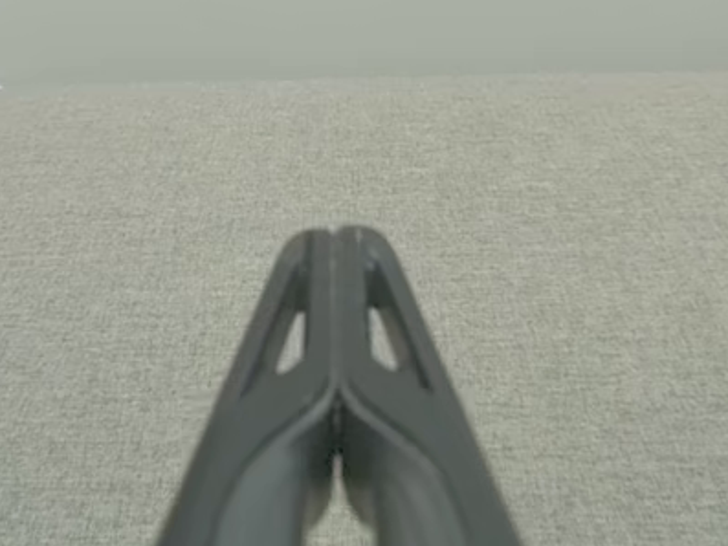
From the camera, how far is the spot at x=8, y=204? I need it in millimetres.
374 mm.
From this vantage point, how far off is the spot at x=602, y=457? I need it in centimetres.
26.6 cm.
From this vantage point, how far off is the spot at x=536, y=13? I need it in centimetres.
71.2 cm.
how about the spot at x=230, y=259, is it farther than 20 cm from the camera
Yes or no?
Yes.
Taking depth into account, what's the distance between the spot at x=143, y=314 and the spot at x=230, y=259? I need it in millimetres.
42 mm.
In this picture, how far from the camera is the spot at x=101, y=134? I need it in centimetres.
43.1 cm.
